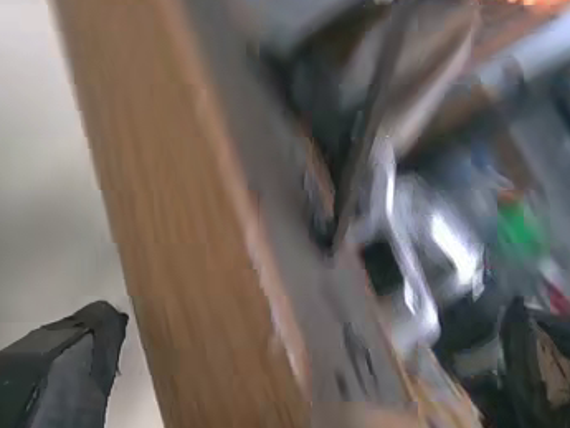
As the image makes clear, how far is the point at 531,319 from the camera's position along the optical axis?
0.10 m

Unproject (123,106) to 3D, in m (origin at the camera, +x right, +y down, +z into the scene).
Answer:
(-0.028, -0.018, 0.113)

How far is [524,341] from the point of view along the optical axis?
97mm

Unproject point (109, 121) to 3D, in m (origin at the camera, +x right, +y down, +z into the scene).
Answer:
(-0.031, -0.016, 0.114)

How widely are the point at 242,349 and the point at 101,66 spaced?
6.0cm

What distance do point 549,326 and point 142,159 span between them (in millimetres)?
67

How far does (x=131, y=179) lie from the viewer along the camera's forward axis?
0.11m

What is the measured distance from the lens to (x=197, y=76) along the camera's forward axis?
10.9 centimetres

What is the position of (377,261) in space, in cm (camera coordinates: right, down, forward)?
(3.3, 1.8, 23.4)

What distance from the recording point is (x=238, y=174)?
10.3 cm

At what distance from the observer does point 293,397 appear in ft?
0.27

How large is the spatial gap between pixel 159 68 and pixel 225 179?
2.6 cm

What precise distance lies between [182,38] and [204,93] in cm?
1.2

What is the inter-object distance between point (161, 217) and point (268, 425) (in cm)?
3.7

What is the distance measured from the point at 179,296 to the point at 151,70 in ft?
0.13

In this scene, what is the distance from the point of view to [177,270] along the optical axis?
0.323ft

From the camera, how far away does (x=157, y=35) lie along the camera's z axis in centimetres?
11.4

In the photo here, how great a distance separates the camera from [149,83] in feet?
0.37
